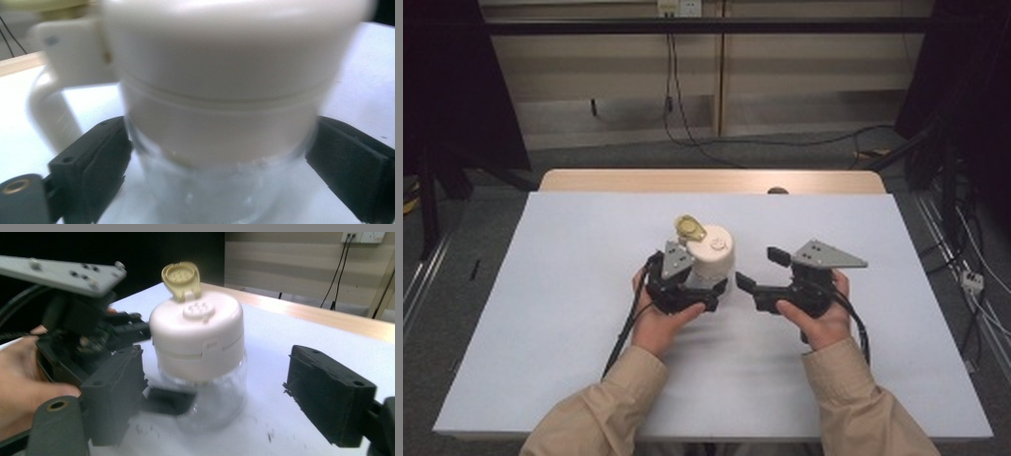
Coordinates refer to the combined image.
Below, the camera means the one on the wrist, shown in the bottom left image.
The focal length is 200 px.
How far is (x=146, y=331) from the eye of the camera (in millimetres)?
225

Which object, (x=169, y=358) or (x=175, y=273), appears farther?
(x=175, y=273)

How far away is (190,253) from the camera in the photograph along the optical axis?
1086 millimetres

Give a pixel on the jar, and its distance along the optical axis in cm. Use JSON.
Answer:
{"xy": [200, 353], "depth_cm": 14.7}

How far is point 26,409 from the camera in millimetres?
136

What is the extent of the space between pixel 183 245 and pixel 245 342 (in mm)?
887

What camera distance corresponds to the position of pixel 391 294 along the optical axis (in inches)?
42.44

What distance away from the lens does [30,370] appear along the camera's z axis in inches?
6.18

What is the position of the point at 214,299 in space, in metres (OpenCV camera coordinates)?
(0.015, -0.037, 0.171)

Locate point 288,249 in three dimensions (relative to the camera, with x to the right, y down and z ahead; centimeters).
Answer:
(57.9, -59.9, 127.8)

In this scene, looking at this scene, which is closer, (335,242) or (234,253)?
(335,242)

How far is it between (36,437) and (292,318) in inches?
14.67

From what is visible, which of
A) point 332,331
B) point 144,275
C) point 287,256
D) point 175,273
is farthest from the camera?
point 287,256

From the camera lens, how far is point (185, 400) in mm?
154

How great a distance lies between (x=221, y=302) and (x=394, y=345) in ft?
0.879

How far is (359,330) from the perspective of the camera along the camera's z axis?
33.7 cm

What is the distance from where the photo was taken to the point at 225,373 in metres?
0.162

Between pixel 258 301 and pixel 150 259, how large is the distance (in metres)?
0.624
